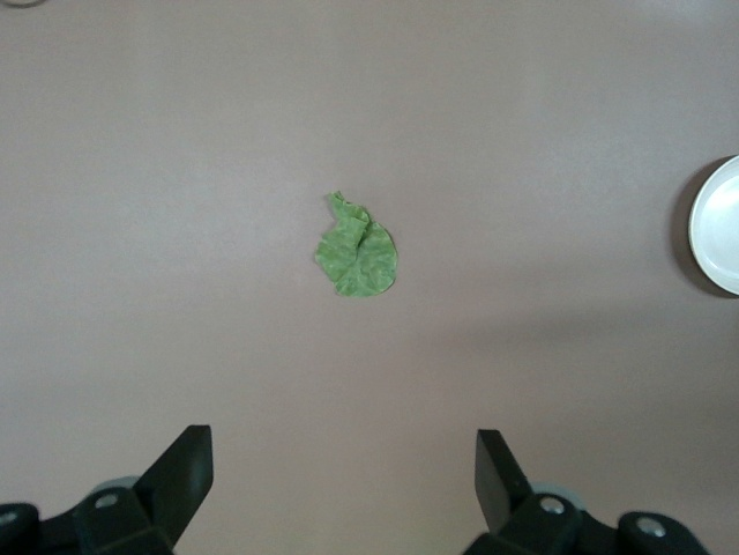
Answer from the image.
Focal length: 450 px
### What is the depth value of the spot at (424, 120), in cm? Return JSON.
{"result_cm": 60.7}

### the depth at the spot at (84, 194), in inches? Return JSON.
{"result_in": 24.5}

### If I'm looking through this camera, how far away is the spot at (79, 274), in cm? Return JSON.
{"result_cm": 63.3}

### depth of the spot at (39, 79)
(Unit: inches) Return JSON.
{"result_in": 23.9}

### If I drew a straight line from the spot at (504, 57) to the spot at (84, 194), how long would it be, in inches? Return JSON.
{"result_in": 23.9}

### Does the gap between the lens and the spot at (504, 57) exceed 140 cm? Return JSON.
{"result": false}

